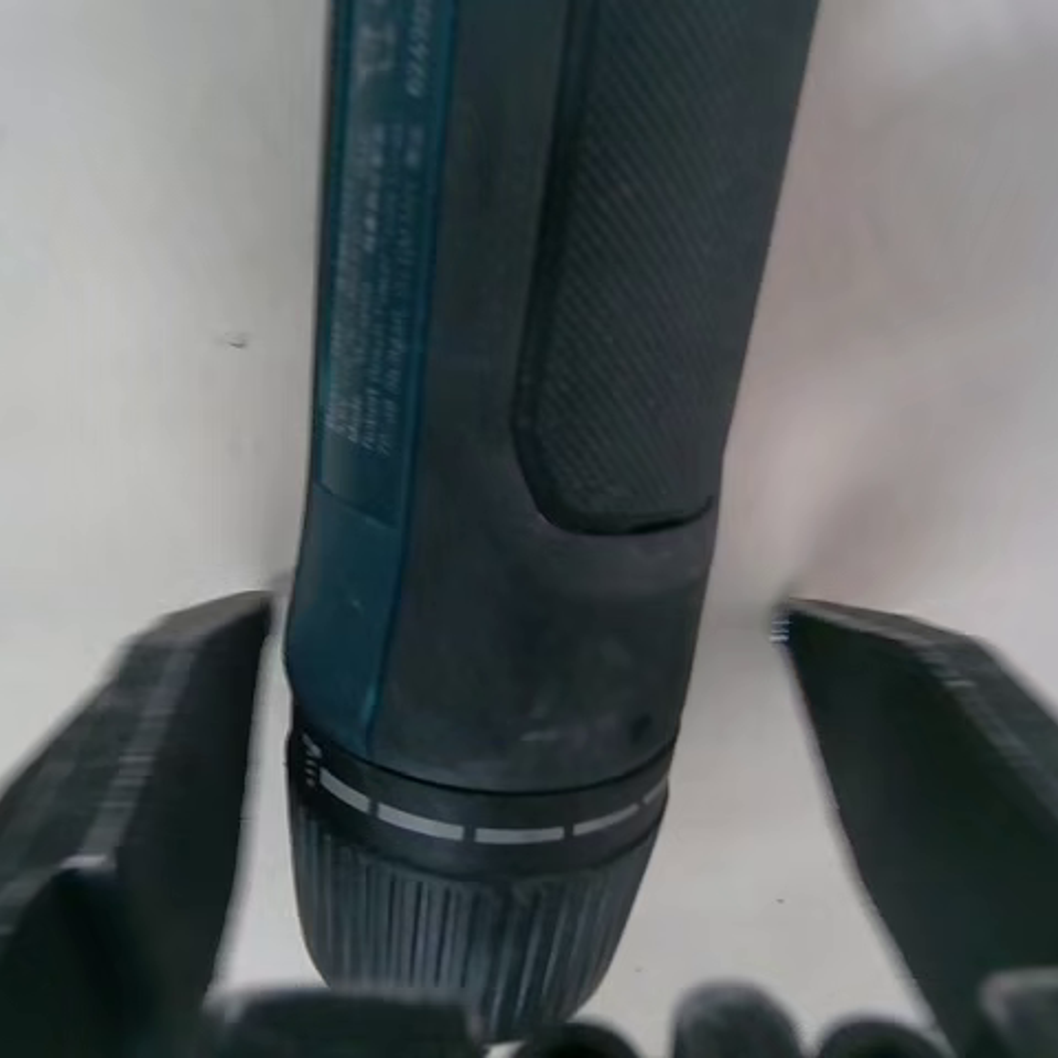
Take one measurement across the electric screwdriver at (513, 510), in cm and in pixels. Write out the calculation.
Physical span: about 3.6 cm
Endpoints: (308, 496), (714, 524)
Apparent span = sqrt((714 - 308)^2 + (524 - 496)^2) = 407 px
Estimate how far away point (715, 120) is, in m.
0.061
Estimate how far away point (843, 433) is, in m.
0.086
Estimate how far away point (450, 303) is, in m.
0.063
